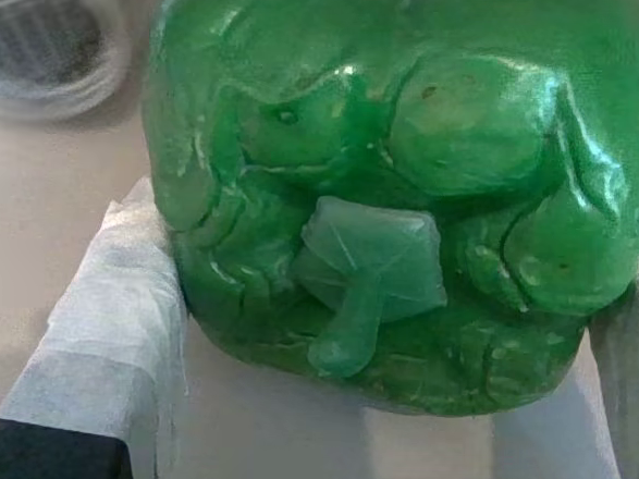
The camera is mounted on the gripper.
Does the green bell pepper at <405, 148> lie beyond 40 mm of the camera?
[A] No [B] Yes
[B] Yes
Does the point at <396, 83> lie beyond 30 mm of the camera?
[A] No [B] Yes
[B] Yes
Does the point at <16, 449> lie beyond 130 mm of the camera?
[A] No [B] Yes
[A] No
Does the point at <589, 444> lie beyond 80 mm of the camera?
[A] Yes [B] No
[A] Yes
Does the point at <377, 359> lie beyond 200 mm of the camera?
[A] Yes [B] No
[B] No
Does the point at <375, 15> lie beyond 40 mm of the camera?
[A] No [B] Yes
[B] Yes
